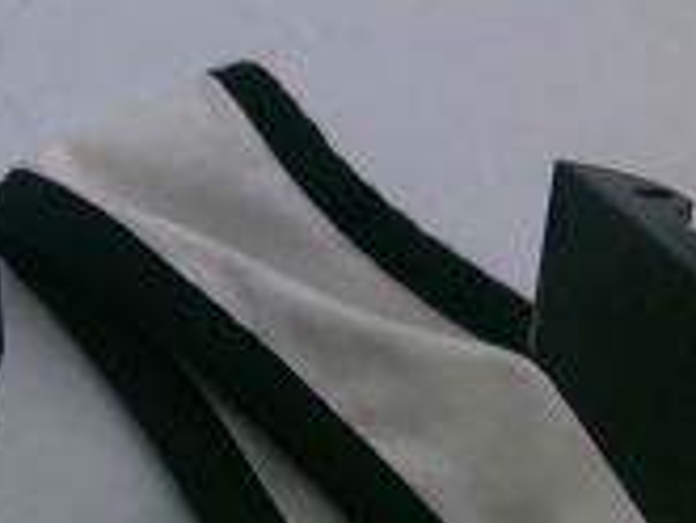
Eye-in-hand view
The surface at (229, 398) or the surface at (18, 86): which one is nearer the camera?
The surface at (229, 398).
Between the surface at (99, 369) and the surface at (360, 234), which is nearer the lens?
The surface at (99, 369).
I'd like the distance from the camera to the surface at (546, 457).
Around 14.0 cm.
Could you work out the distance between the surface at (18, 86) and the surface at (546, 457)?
Around 10.4 cm.
